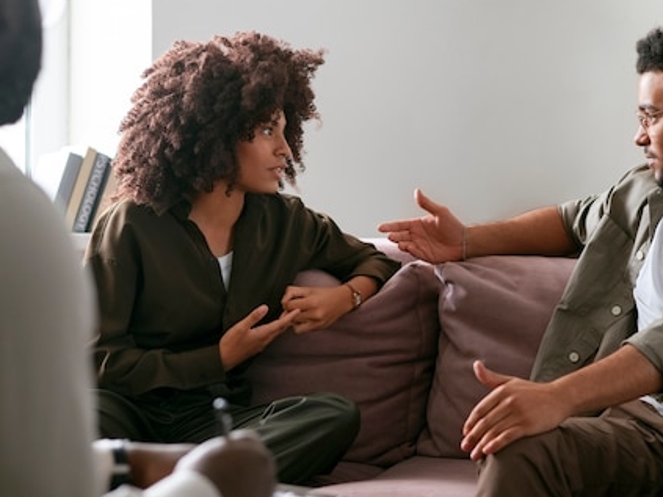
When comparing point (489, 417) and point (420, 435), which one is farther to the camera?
point (420, 435)

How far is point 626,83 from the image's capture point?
10.7 ft

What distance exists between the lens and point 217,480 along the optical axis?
1.08 meters

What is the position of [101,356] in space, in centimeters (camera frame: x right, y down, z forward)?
(-45, 21, 248)

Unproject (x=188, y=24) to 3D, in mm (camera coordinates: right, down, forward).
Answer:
(-386, -606, 3419)

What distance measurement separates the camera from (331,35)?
3.42 metres

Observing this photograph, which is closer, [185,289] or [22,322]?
[22,322]

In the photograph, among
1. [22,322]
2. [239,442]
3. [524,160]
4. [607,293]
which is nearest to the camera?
[22,322]

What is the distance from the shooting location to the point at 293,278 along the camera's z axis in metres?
2.66

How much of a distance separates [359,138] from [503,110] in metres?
0.40

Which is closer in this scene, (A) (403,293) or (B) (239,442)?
(B) (239,442)

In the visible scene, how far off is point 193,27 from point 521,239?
119cm

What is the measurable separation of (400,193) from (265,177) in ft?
2.83

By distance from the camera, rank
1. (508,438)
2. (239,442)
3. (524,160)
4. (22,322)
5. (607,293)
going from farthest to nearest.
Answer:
(524,160)
(607,293)
(508,438)
(239,442)
(22,322)

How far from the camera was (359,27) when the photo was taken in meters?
3.41

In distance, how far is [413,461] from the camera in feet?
8.41

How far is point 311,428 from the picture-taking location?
93.7 inches

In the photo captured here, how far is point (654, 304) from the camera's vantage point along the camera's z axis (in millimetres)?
2394

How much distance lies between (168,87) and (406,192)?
0.96 metres

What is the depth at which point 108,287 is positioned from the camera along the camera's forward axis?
249cm

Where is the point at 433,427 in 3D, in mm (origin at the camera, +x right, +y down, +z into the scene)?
(212, 373, 2609)

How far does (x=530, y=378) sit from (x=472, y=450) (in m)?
0.48

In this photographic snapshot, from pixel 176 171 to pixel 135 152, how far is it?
0.11 meters
